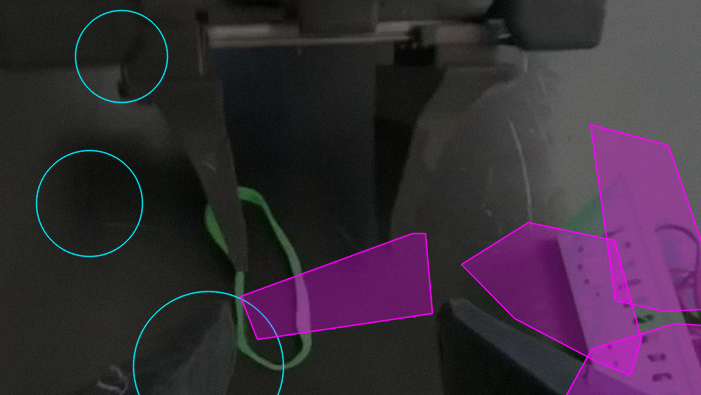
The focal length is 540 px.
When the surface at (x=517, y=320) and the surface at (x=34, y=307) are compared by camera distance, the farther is the surface at (x=517, y=320).
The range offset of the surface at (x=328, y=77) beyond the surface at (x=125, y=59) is 109 millimeters.
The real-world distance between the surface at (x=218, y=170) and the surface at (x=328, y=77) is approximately 98 millimeters.
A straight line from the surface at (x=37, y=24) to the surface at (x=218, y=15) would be 50 millimeters long.
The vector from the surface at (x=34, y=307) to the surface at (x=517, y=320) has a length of 189 millimeters.
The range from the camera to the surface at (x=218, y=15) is 158 millimeters.
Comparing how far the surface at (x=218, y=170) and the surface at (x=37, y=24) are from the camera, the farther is the surface at (x=218, y=170).
